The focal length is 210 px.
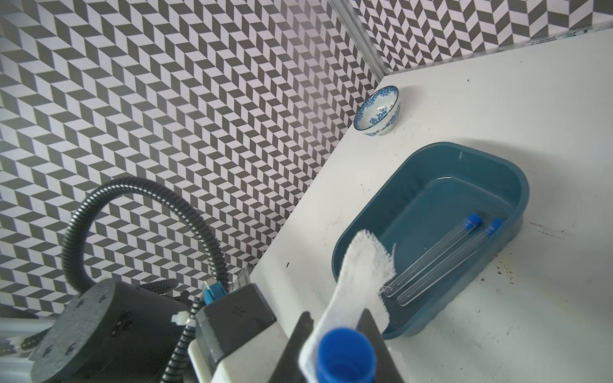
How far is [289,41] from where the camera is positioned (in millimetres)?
539

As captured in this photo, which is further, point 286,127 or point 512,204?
point 286,127

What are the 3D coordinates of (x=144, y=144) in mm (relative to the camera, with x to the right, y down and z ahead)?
(-383, -112, 467)

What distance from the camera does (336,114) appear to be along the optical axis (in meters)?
0.66

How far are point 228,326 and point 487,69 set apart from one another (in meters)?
0.55

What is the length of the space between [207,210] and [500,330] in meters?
0.60

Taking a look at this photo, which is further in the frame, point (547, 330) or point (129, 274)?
point (129, 274)

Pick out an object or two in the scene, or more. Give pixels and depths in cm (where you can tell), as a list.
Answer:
- white wipe cloth (361,265)
- blue tray (481,161): 26.4 cm

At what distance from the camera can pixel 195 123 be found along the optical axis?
1.636 feet

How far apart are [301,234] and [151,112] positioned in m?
0.41

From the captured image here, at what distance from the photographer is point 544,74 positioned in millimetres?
326

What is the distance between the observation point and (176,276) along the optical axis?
1.904ft

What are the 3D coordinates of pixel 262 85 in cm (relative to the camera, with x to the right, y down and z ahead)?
(-14.1, -27.0, 54.0)

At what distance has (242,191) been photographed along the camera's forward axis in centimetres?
59.2

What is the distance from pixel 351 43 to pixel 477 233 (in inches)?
22.75

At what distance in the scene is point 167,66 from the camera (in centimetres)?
44.8

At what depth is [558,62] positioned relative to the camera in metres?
0.32

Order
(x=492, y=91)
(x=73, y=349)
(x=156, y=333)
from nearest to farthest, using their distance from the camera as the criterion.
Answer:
(x=73, y=349)
(x=156, y=333)
(x=492, y=91)
